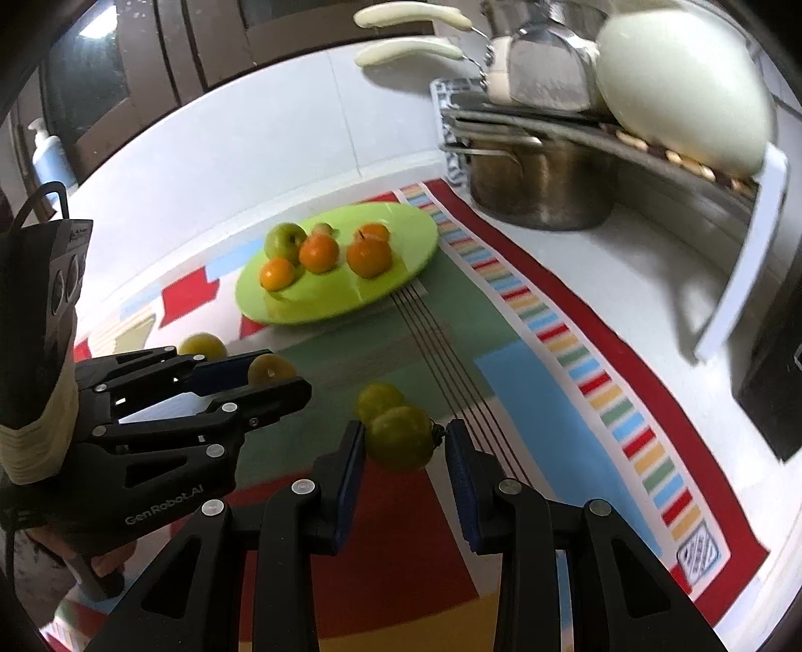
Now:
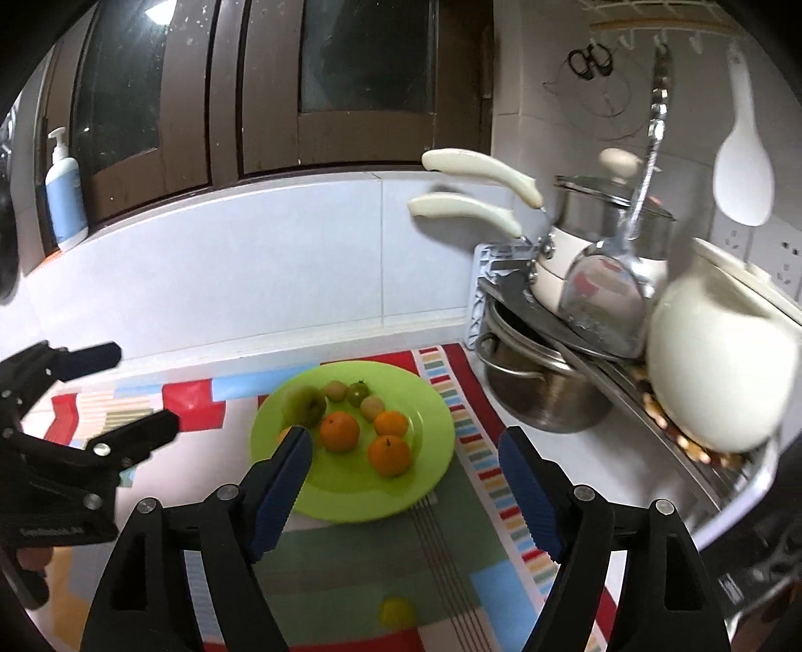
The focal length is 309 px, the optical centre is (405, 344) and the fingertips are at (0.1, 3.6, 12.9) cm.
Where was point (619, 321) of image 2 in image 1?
[567, 79]
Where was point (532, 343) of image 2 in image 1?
[497, 128]
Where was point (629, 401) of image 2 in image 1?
[600, 138]
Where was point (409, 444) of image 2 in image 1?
[391, 250]
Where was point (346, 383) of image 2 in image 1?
[328, 223]
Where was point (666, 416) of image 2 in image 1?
[645, 140]
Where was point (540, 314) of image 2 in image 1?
[499, 110]
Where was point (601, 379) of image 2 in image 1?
[568, 130]
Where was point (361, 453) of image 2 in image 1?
[342, 266]
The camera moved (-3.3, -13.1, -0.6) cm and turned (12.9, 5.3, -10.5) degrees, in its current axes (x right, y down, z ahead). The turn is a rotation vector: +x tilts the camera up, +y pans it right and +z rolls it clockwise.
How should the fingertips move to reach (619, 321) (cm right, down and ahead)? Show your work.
In image 1: (567, 79)
Lens distortion: too large to triangulate
Depth by eye ≈ 21.5 cm
Right of the camera ≈ 18.0 cm
Down from the camera ≈ -2.0 cm
Offset = (right, down, depth) − fingertips = (18.0, -2.0, 21.5) − (0.1, 3.6, 12.9) = (17.9, -5.6, 8.6) cm
Would the fingertips close on that exact spot? no
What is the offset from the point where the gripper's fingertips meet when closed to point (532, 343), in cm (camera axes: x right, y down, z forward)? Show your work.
In image 1: (497, 128)
Lens distortion: too large to triangulate
Depth by eye ≈ 28.7 cm
Right of the camera ≈ 12.5 cm
Down from the camera ≈ -0.1 cm
Offset = (right, down, depth) − fingertips = (12.5, -0.1, 28.7) − (0.1, 3.6, 12.9) = (12.4, -3.7, 15.8) cm
Would the fingertips close on that exact spot? no
